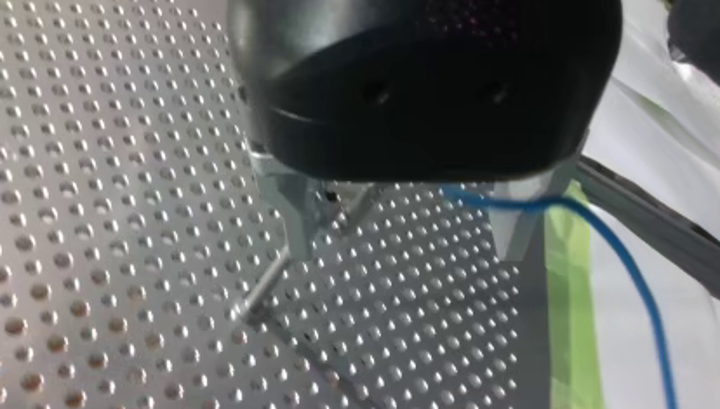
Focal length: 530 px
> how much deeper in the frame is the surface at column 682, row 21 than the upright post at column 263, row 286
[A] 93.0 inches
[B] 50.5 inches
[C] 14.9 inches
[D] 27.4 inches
[D] 27.4 inches
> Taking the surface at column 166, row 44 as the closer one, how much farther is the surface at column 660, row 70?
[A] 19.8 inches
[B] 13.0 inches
[A] 19.8 inches
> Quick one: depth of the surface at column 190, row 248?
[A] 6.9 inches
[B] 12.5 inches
[B] 12.5 inches
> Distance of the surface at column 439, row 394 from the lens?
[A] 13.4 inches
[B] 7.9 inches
[A] 13.4 inches
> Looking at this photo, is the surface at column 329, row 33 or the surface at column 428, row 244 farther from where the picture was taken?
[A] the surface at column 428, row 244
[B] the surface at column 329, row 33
[A] the surface at column 428, row 244
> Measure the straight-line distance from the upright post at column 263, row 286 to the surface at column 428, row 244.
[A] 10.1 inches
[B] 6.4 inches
[B] 6.4 inches
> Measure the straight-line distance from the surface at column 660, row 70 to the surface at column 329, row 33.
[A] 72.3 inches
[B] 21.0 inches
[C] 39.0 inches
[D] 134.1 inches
[C] 39.0 inches
